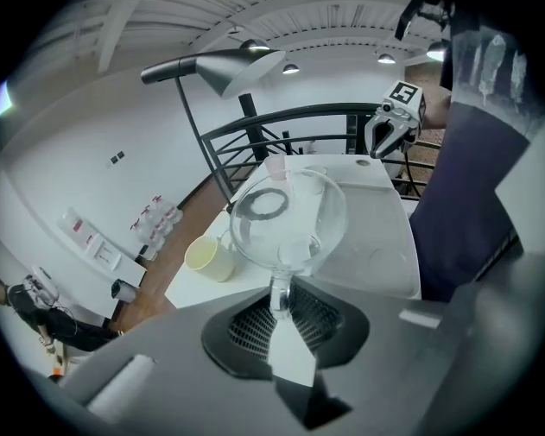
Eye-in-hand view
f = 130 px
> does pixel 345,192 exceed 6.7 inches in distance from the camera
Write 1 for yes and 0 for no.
1
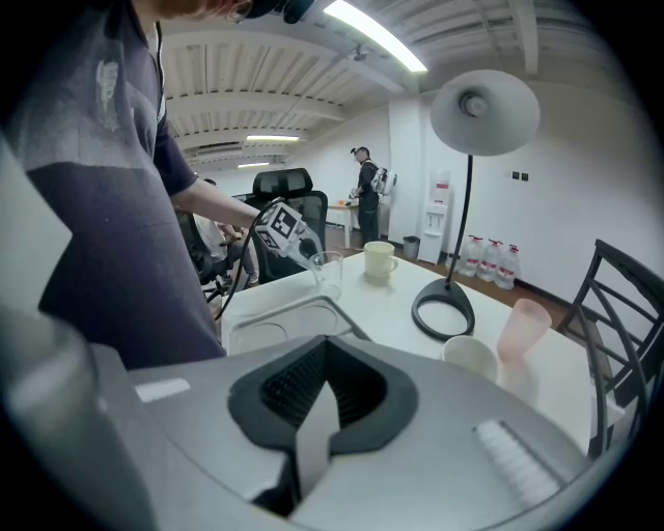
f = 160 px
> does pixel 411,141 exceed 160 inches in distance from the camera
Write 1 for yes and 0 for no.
0
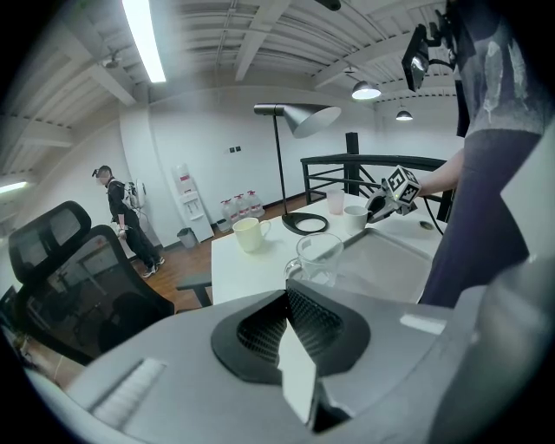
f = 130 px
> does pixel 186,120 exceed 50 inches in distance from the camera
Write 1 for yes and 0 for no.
1
